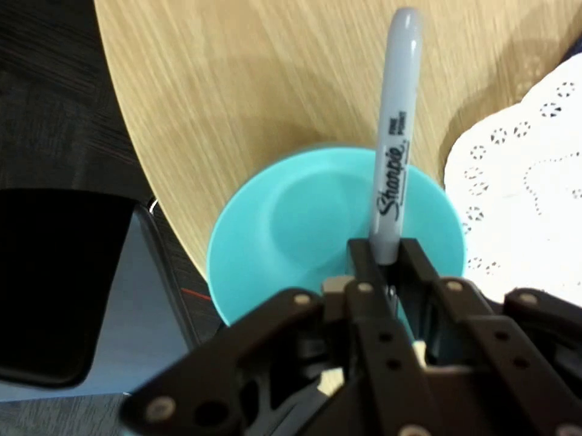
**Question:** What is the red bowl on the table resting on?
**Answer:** The bowl is turquoise, on a wooden tabletop.

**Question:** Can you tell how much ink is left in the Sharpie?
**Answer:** No, I can't tell from the photo how much ink is left in it.

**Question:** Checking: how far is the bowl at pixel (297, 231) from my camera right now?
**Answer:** Roughly 34.3 cm.

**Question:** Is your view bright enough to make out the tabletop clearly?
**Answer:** Yes, it's well lit.

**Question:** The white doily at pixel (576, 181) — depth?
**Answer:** Around 32.6 cm.

